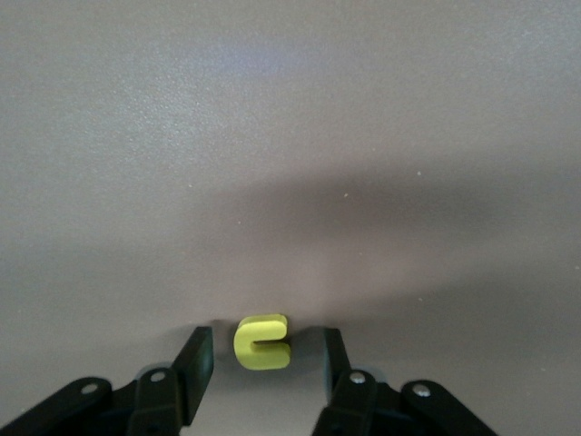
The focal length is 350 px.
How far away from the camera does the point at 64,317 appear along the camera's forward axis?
16.6 centimetres

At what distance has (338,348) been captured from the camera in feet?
0.446

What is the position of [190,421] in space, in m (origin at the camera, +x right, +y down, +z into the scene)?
(-0.037, 0.072, 0.124)

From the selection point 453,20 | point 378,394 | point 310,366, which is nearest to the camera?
point 378,394

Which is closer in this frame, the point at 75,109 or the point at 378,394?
the point at 378,394

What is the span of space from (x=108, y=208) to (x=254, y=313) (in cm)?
8.1

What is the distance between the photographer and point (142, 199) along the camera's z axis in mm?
155

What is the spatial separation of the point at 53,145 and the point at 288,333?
5.27 inches

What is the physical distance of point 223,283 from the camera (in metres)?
0.159

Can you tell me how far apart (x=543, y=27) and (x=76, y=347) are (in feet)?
0.808

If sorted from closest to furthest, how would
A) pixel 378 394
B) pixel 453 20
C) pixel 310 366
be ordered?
pixel 378 394 → pixel 453 20 → pixel 310 366

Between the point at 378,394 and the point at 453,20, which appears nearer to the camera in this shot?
the point at 378,394

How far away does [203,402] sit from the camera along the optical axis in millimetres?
170

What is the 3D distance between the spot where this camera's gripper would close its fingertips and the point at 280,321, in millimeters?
18

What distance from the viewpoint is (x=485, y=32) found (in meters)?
0.138

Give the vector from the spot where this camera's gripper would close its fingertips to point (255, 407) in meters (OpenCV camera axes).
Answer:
(-0.007, 0.031, 0.005)

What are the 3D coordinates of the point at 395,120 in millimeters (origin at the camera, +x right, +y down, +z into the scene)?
(42, -41, 145)

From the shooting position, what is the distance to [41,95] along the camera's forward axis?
149mm

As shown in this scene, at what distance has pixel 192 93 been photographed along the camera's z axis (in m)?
0.146

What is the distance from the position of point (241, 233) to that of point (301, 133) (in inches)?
1.99

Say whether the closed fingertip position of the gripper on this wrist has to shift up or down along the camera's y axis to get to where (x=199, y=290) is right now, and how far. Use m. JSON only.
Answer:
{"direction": "up", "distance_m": 0.027}

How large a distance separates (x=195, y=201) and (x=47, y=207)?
0.068m

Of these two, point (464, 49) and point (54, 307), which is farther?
point (54, 307)

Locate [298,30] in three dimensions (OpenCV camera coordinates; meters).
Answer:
(0.002, -0.076, 0.140)

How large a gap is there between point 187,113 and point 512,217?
14.5 centimetres

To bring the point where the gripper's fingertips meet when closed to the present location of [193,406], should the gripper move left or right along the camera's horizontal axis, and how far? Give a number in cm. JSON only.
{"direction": "left", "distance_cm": 2.6}

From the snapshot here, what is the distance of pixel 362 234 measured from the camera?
6.02 inches
